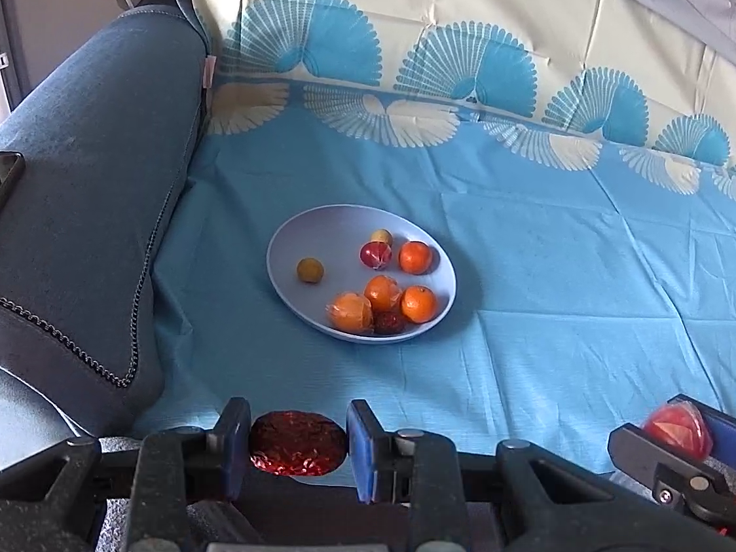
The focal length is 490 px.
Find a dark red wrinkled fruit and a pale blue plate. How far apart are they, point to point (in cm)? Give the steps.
Dark red wrinkled fruit: pixel (296, 443), depth ≈ 13.1 cm
Pale blue plate: pixel (295, 249), depth ≈ 51.9 cm
Offset across the image ≈ 8.8 cm
Depth offset = 51.9 - 13.1 = 38.8 cm
Straight-line distance = √(offset across the image² + depth offset²) = √(8.8² + 38.8²) = 39.8 cm
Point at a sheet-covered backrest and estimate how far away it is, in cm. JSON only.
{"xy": [511, 19], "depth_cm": 68.9}
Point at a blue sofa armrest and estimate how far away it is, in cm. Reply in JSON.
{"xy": [86, 196], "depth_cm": 36.1}
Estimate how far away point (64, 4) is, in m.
0.821
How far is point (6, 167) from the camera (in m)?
0.325
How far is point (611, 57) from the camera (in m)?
0.711
